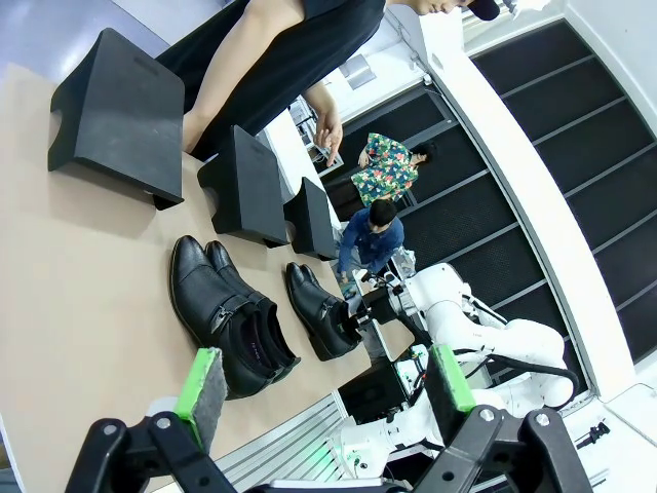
Work out how far the point at (165, 327) is from the camera's viewpoint. In cm, please. No need to be exact.
49 centimetres
Say the depth of the point at (177, 169). In cm, please. No need to be exact.
56 centimetres
Need depth of the point at (281, 163) from the camera. In cm, please. No need to be exact.
150 centimetres
Depth estimate for the point at (295, 177), please. In cm, please. No need to be exact.
158 centimetres
I'd like the distance from the camera to the point at (355, 362). In cm, please. No need to be exact.
114 centimetres
Depth check: is the point at (161, 387) in front of the point at (431, 25) from the camera's point of view?
yes
